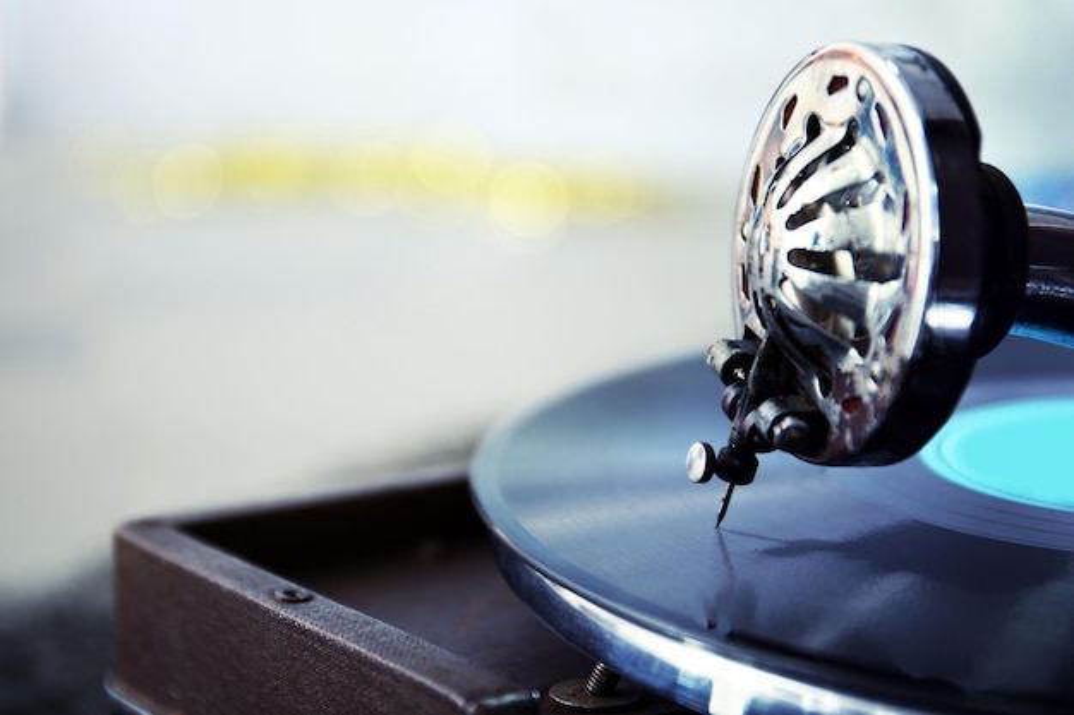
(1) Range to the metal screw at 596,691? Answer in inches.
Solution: 13.6 inches
